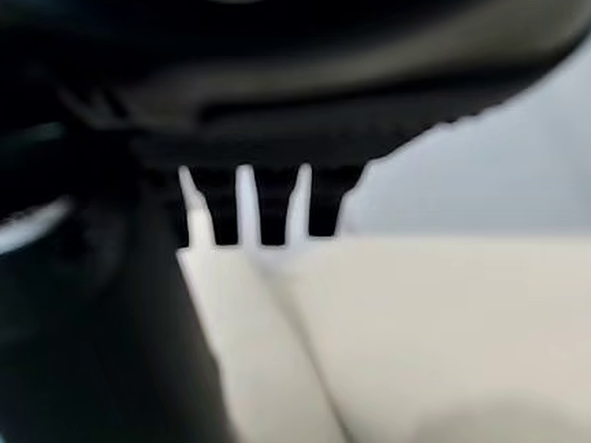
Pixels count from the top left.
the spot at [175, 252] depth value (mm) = 65
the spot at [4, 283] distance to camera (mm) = 44
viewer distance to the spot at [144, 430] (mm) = 62
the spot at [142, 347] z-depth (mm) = 58
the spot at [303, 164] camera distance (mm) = 70
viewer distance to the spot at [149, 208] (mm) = 60
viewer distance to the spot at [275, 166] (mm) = 69
